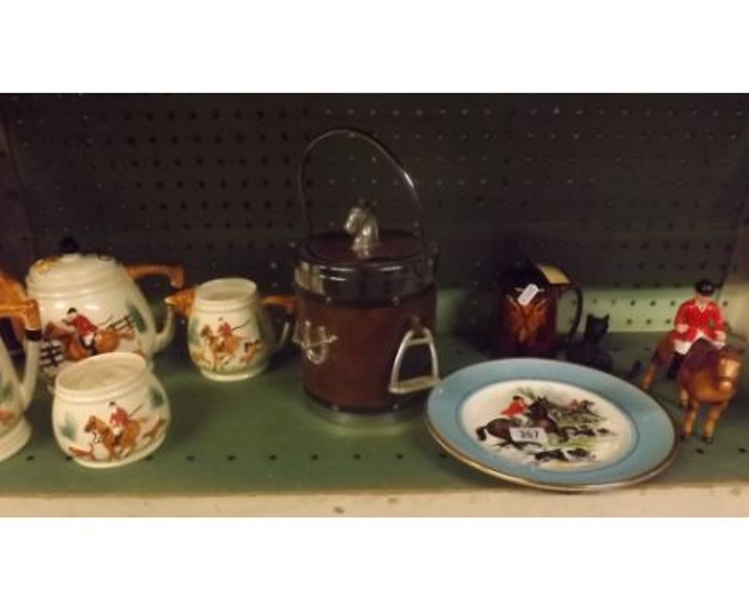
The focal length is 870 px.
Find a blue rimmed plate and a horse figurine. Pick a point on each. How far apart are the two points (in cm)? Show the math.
Blue rimmed plate: pixel (552, 423), depth: about 90.8 cm
Horse figurine: pixel (700, 380), depth: about 87.3 cm
Offset across the image: about 14.8 cm
Depth offset = 90.8 - 87.3 = 3.5 cm
Total distance = sqrt(offset across the image^2 + depth offset^2) = sqrt(14.8^2 + 3.5^2) = 15.2 cm
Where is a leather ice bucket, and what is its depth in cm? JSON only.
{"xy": [365, 306], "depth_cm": 86.6}
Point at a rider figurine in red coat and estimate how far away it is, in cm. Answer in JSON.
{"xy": [696, 324], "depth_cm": 95.5}
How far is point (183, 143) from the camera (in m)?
1.035
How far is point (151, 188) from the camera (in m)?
1.058
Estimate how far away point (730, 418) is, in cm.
92.8
